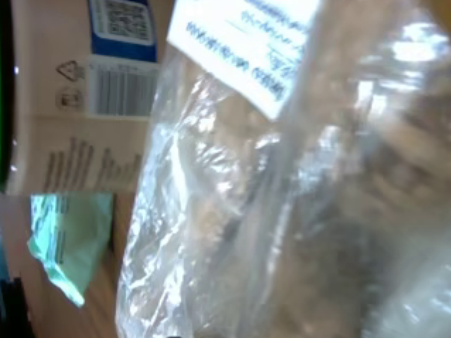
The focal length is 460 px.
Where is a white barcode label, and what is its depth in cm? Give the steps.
Pixel: (120, 78)
Edge pixels: (88, 84), (154, 91)
Size in the image = √((154 − 88)² + (91 − 84)²) = 66 px
True size ≈ 1.7 cm
Depth = focal length × true size / size in the image = 460 × 1.7 / 66 = 11.8 cm
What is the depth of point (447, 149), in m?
0.075
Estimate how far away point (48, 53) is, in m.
0.105
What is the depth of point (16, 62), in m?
0.103
